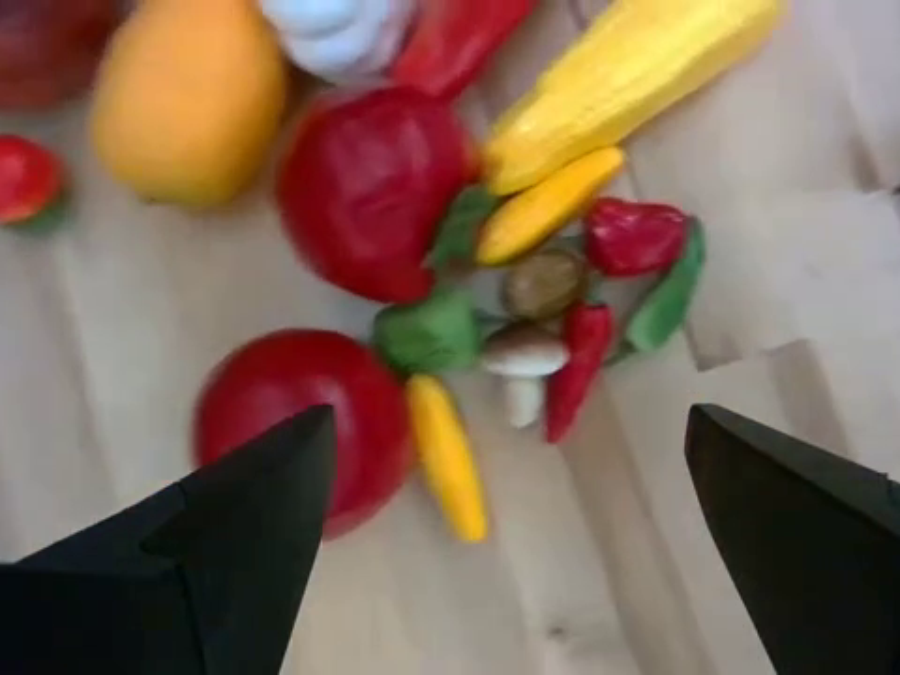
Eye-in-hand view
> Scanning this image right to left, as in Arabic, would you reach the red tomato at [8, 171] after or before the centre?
after
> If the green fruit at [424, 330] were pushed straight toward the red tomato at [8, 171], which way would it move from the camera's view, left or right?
left
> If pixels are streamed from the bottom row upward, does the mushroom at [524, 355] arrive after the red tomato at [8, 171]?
no
